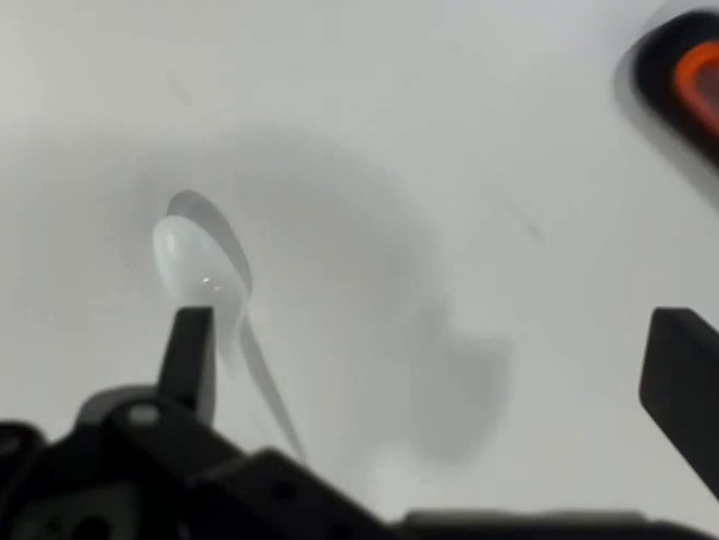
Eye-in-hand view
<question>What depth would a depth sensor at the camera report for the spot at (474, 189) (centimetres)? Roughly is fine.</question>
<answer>Roughly 30 centimeters from the viewpoint.</answer>
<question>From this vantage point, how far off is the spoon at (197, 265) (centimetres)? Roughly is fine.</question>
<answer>The camera is 31 centimeters from the spoon at (197, 265).</answer>
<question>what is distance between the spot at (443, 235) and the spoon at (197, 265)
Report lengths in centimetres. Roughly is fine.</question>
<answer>Somewhere around 10 centimeters.</answer>
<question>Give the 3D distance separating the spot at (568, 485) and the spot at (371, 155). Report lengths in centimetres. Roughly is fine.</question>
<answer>approx 16 centimeters</answer>
